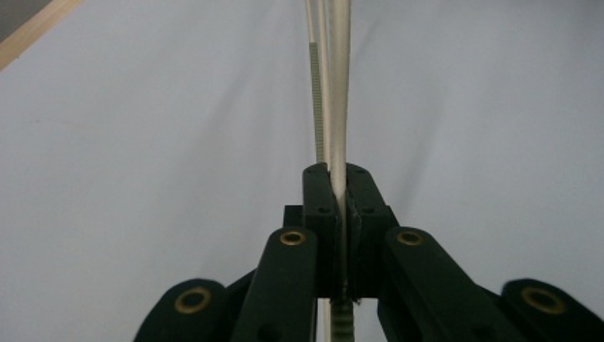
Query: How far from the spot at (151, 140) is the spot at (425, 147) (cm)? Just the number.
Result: 19
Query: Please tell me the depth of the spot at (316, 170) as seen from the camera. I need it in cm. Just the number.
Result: 11
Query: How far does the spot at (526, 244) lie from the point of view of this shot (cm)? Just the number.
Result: 16
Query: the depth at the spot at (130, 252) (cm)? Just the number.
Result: 19
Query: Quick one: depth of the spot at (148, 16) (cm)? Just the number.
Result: 31
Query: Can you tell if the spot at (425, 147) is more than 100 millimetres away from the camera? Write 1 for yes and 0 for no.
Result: 1
